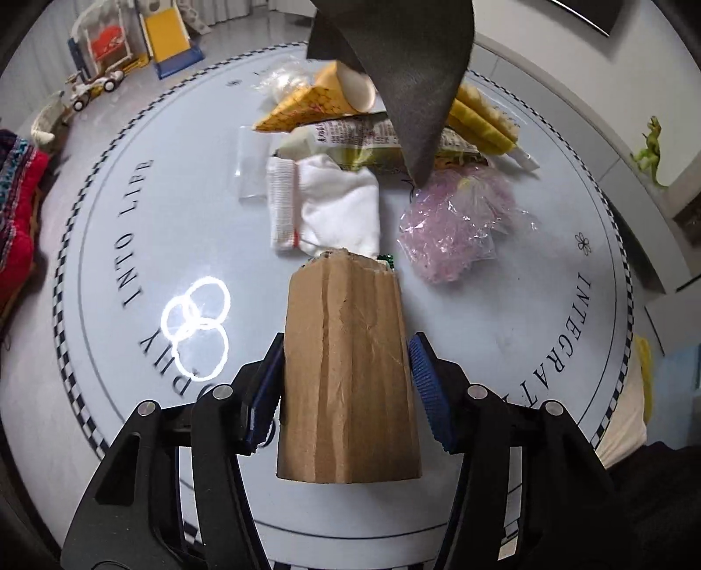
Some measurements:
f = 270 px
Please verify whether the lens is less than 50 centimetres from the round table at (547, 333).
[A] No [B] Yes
B
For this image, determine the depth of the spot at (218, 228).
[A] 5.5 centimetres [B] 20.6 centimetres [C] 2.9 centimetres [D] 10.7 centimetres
B
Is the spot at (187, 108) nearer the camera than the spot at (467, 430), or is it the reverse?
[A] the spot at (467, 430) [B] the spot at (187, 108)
A
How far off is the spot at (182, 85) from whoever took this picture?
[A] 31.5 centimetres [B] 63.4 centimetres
A
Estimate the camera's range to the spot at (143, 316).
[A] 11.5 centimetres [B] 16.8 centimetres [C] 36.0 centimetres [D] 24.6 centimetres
B
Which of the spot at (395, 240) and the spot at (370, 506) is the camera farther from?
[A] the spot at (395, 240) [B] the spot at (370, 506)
A
